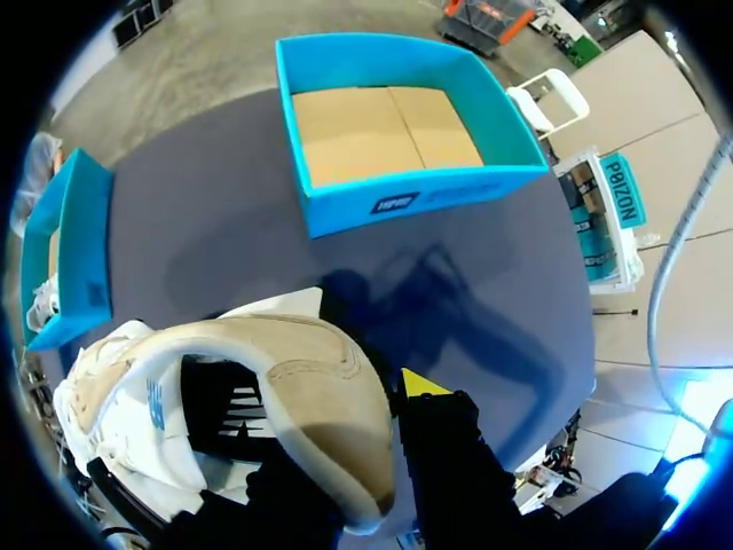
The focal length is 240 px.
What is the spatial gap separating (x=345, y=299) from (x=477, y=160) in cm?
37.2

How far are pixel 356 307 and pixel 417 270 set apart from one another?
0.108 metres

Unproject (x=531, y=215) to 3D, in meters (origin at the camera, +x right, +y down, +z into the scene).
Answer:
(0.337, -0.148, 0.454)

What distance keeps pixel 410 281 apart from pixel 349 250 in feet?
0.331

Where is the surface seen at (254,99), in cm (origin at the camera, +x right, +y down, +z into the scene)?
(-24.3, -34.7, 31.1)

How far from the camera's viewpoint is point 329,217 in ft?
0.853

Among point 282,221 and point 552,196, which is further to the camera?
point 552,196

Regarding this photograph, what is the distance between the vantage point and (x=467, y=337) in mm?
379

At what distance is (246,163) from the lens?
0.305 meters

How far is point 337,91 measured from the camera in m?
0.349

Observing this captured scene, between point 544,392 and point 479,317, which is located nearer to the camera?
point 479,317

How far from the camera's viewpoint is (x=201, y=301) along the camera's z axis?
0.893 feet

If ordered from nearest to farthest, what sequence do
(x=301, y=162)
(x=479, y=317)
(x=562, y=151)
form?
(x=301, y=162)
(x=479, y=317)
(x=562, y=151)

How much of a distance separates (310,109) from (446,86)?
0.318m

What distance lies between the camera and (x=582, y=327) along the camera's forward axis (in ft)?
1.616

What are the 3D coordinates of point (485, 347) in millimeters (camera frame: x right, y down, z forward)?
(181, 117, 388)

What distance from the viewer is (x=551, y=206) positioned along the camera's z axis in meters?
0.484

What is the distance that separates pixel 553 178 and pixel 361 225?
58.1 centimetres

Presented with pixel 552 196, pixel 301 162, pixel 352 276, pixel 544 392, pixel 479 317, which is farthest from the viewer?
pixel 552 196

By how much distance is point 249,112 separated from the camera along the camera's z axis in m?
0.308

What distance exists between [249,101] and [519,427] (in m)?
0.878

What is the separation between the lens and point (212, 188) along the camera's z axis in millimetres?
287

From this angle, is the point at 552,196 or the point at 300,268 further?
the point at 552,196
